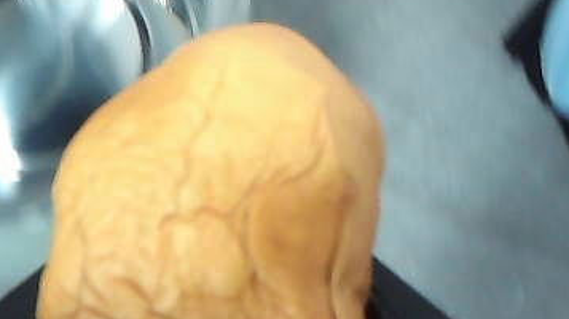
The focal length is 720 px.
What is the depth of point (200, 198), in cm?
8.4
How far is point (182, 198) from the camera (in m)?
0.084
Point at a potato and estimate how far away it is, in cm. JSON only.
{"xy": [206, 283], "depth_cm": 8.1}
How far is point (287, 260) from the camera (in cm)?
8.4
